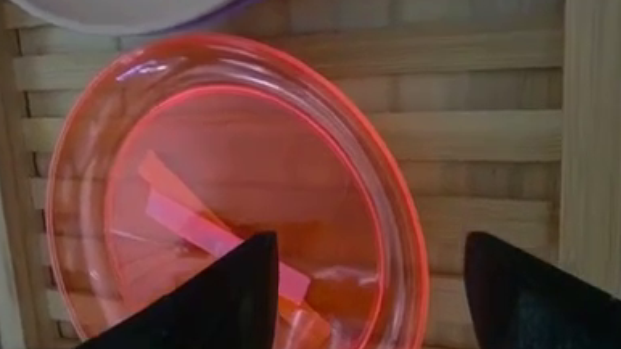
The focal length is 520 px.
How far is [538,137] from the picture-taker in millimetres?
142

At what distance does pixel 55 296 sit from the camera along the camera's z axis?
241mm

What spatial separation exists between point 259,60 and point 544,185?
95mm

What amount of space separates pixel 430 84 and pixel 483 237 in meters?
0.064

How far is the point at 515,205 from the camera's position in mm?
149

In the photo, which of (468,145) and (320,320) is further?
(320,320)

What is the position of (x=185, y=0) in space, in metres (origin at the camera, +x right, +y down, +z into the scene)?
(-0.039, -0.055, 0.166)

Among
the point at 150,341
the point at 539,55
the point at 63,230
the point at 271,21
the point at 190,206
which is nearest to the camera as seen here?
the point at 150,341

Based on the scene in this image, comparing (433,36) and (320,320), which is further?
(320,320)

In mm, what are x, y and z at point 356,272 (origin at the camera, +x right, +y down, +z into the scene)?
(15, 32, 171)

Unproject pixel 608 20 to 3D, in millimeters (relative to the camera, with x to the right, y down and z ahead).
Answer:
(73, -38, 123)

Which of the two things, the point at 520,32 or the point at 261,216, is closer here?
the point at 520,32

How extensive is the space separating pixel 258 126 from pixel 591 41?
0.104 metres

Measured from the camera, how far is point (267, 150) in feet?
0.591

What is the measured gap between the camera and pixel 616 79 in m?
0.125

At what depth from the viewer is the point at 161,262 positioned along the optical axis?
0.208 metres

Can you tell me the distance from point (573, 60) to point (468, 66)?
0.093ft

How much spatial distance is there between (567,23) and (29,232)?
23.3 centimetres

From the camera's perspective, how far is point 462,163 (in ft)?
0.504

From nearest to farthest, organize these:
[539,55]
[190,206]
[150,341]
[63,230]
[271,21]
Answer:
1. [150,341]
2. [539,55]
3. [271,21]
4. [190,206]
5. [63,230]

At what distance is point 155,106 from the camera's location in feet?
0.641

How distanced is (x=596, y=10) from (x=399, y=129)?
0.061m

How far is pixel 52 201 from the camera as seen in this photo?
222 millimetres
